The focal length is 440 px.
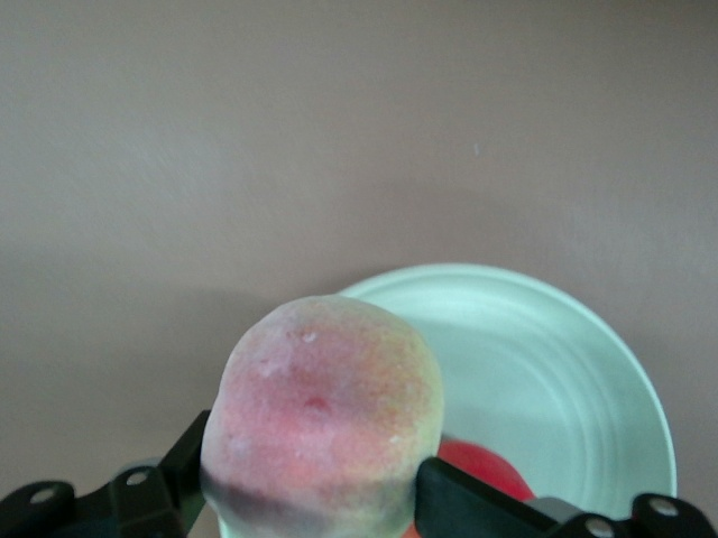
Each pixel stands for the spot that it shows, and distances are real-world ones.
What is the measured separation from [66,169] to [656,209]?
1.065 feet

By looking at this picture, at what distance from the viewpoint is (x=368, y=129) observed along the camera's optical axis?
23.5cm

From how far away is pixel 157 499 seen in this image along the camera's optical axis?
10.0cm

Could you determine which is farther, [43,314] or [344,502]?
[43,314]

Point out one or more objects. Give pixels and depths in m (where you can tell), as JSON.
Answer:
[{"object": "round red fruit", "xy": [488, 472]}, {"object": "pale yellow-green fruit", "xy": [327, 404], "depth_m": 0.112}, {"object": "green plate", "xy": [551, 359], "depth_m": 0.232}]

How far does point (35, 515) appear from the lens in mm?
95

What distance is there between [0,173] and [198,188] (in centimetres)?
10.5

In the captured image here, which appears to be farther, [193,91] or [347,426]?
[193,91]

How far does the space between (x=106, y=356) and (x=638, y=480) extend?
0.291 metres

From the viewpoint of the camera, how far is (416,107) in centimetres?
23.6

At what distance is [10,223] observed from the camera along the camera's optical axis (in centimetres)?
23.0

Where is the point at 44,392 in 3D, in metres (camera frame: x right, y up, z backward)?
(-0.171, -0.066, -0.232)

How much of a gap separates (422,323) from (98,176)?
0.190 metres

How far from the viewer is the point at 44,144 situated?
0.754 ft

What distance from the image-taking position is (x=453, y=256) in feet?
0.782

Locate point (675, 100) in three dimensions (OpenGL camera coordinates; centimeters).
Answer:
(17.6, 9.6, -24.1)

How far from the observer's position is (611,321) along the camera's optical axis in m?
0.242
